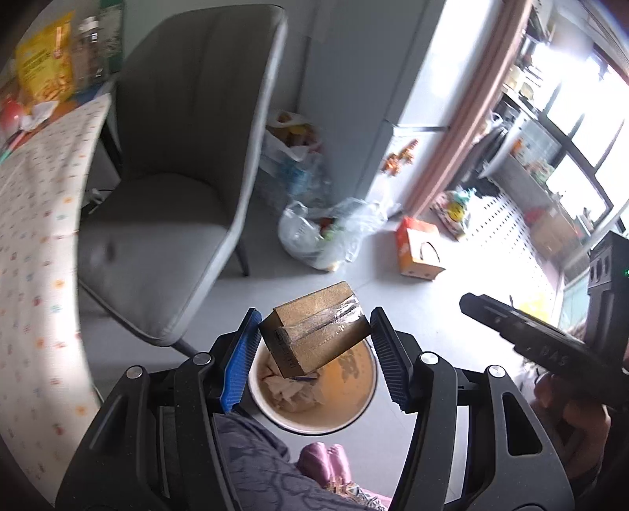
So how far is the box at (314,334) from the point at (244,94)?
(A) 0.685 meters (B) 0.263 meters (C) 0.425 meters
C

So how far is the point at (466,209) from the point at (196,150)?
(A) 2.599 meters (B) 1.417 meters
B

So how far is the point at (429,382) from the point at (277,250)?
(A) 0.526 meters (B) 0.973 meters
B

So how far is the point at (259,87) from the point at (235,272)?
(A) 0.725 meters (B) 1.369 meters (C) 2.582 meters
A

